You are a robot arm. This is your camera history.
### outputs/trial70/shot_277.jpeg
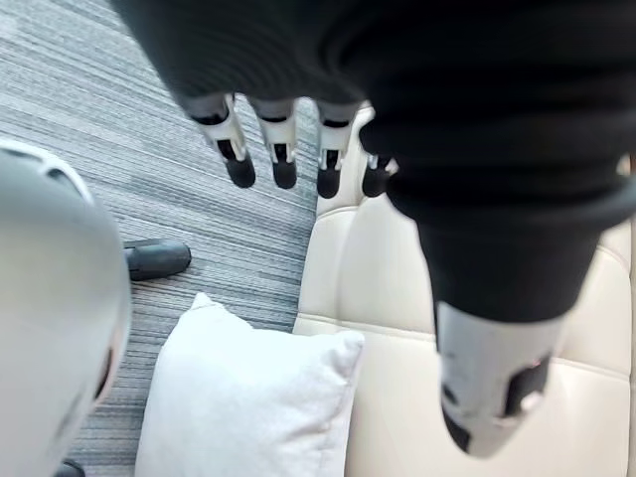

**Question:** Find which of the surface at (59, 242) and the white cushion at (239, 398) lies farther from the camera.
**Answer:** The white cushion at (239, 398)

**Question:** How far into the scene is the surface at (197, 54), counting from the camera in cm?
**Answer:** 6.6 cm

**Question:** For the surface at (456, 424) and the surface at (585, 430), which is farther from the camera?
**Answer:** The surface at (585, 430)

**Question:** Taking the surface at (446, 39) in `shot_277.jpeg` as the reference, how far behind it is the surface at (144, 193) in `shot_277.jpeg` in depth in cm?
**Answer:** 48.9 cm

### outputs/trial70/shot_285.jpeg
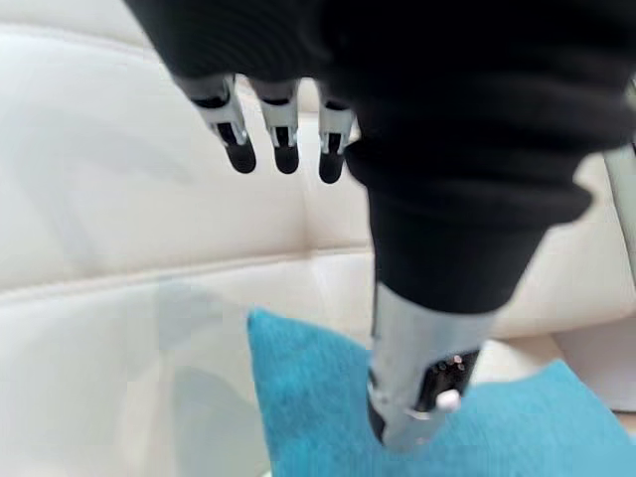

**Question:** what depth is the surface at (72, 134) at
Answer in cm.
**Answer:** 20.7 cm

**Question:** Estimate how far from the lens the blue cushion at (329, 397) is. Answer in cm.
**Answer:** 14.3 cm

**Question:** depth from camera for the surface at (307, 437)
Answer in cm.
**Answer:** 13.7 cm

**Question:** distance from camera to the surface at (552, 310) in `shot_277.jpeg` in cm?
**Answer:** 5.6 cm

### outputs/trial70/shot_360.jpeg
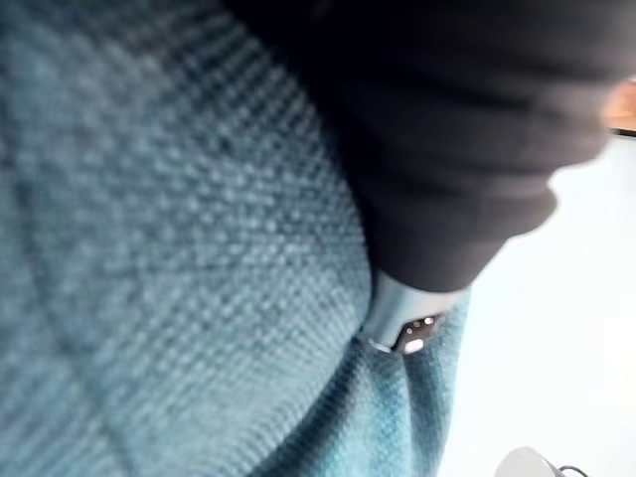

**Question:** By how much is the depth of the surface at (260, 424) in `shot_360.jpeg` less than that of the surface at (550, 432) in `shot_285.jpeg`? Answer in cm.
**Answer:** 9.4 cm

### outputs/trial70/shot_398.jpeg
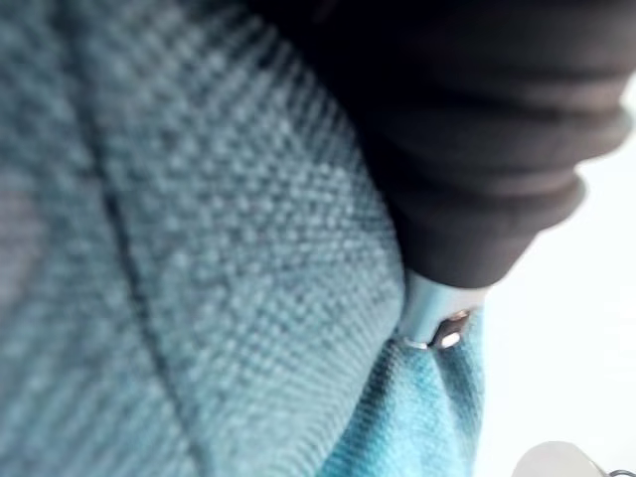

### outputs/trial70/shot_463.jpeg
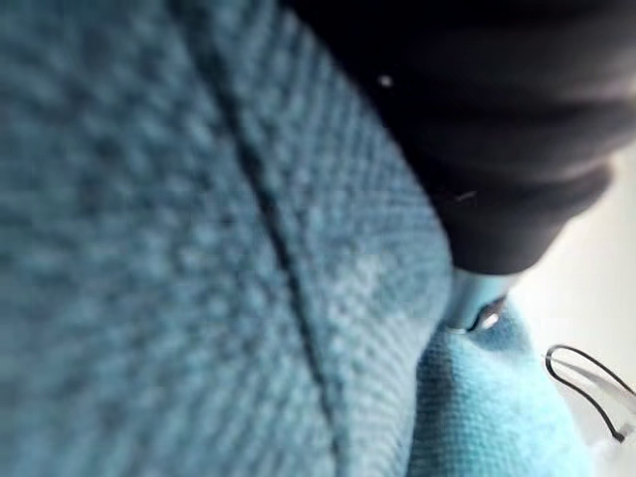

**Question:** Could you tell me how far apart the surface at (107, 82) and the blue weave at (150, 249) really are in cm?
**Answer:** 1.6 cm

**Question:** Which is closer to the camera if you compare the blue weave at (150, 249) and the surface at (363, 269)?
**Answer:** The blue weave at (150, 249)

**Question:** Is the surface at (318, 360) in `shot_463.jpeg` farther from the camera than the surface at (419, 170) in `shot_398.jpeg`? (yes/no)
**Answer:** No

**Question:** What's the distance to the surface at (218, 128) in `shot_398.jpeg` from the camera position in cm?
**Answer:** 4.4 cm

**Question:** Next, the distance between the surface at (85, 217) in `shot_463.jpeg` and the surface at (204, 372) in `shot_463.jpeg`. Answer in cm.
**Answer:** 1.9 cm

